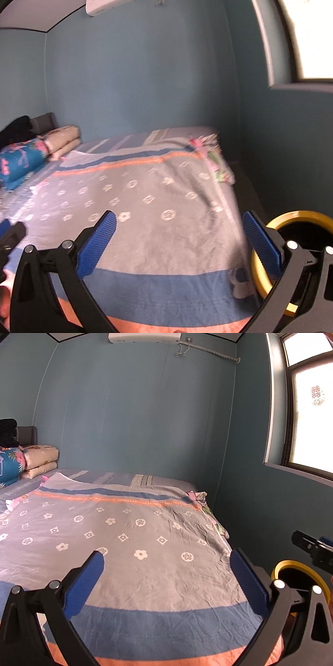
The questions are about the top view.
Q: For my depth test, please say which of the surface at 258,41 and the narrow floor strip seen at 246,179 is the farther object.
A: narrow floor strip seen at 246,179
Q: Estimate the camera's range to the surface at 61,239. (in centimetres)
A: 44.4
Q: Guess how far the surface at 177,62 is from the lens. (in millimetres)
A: 1416
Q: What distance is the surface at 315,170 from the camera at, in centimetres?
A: 39.7
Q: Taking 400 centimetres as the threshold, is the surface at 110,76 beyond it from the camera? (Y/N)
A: N
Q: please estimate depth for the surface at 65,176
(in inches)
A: 35.0
